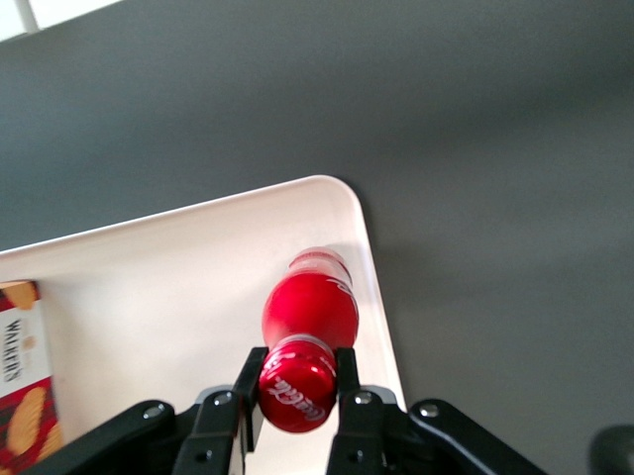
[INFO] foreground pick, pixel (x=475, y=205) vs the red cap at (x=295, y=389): The red cap at (x=295, y=389)
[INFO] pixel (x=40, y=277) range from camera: 34.7 cm
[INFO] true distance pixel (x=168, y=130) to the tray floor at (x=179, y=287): 13.8 cm
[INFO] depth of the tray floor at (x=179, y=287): 33.7 cm
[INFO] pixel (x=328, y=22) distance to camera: 31.2 cm
